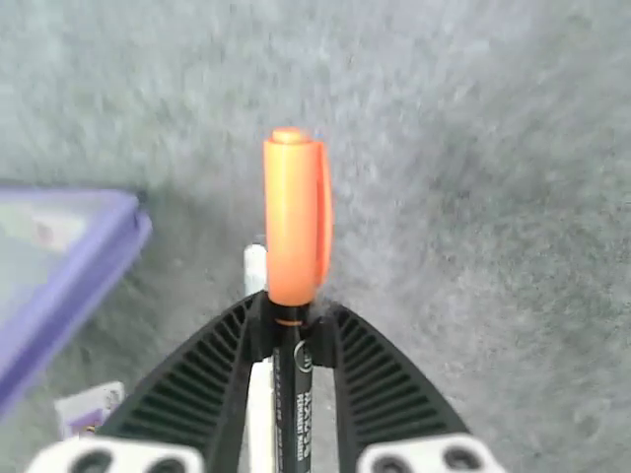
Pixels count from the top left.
Query: Which is nearer in depth, the spot at pixel (85, 129) or the orange cap located at (297, 222)?
Result: The orange cap located at (297, 222).
Query: How far away from the viewer does the spot at pixel (571, 347) sit?
Result: ~247mm.
Query: The spot at pixel (423, 227) is how far from the camera?
Result: ~248mm.
